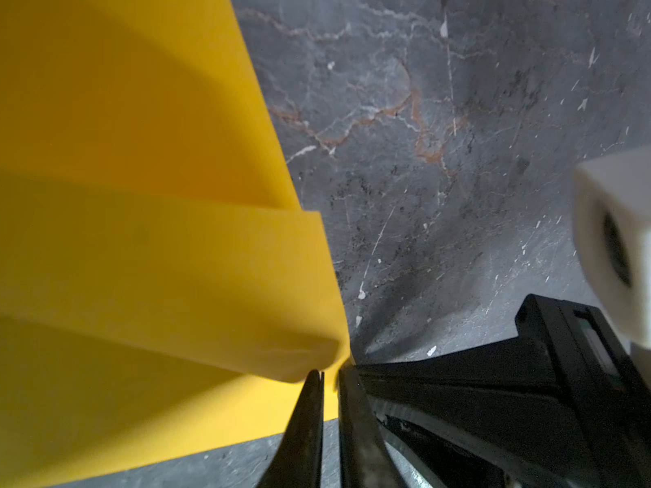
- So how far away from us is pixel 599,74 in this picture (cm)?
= 16
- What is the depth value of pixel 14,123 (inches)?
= 2
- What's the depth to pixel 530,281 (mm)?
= 220
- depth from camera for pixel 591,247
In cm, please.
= 7
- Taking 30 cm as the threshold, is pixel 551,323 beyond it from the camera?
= no
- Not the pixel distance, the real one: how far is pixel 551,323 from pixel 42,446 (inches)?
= 6
